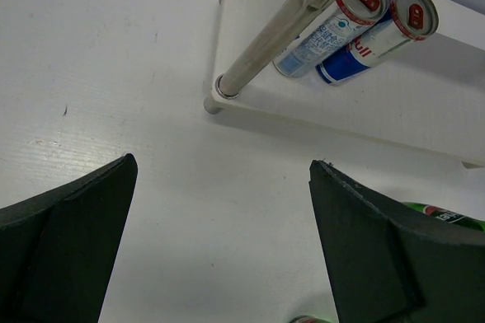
**remaining end effector advance to the can at (411,20) (inches)?**
7.2 inches

**In this picture, the can at (411,20) is left of the gripper or right?**
right

